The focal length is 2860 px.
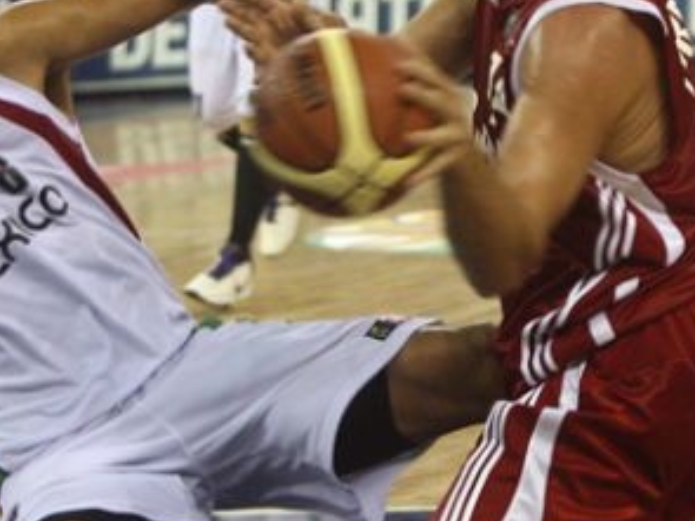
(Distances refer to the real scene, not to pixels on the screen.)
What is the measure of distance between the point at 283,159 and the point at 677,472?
1276 mm

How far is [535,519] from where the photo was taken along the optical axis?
207 inches

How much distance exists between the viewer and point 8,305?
18.5 ft

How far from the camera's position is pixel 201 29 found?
10989 millimetres

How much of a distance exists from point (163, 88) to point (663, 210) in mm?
17298

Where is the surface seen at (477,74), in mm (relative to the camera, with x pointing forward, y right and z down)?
(5479, 248, -356)

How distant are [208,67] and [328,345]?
524 cm

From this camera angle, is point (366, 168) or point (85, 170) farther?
point (85, 170)

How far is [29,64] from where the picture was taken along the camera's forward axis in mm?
5797

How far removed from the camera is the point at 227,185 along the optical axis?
15474 millimetres

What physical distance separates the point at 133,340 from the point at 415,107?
146 cm

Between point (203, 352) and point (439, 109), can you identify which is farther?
point (203, 352)

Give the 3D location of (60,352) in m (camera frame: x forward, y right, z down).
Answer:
(5.67, -0.57, 0.18)

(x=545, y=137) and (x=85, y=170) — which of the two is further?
(x=85, y=170)

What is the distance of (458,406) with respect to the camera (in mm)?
5731

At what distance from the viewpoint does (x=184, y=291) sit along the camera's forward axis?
1087cm

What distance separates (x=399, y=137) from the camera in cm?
441

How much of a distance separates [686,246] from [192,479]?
109cm

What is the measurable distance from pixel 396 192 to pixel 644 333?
104cm

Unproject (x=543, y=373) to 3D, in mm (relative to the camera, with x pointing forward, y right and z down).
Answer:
(5390, 368, 213)

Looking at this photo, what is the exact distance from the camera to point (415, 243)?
40.6 feet
